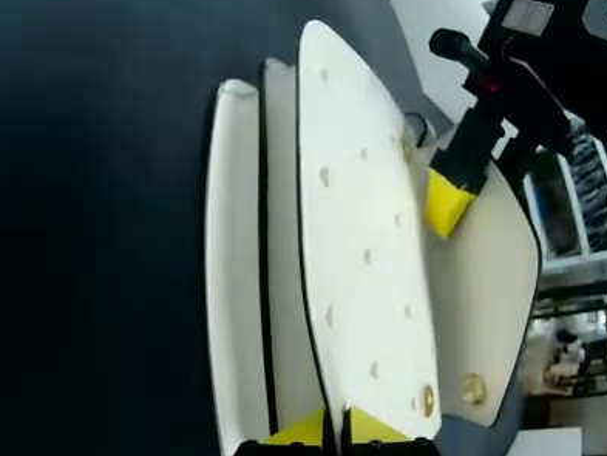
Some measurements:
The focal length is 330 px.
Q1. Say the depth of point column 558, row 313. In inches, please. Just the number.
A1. 74

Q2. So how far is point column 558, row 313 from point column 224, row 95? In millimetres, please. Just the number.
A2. 2677

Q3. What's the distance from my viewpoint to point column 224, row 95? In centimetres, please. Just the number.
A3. 17

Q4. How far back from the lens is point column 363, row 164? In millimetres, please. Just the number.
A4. 144

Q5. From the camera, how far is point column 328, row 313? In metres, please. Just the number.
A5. 0.10

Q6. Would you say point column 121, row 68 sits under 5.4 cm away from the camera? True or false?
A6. false

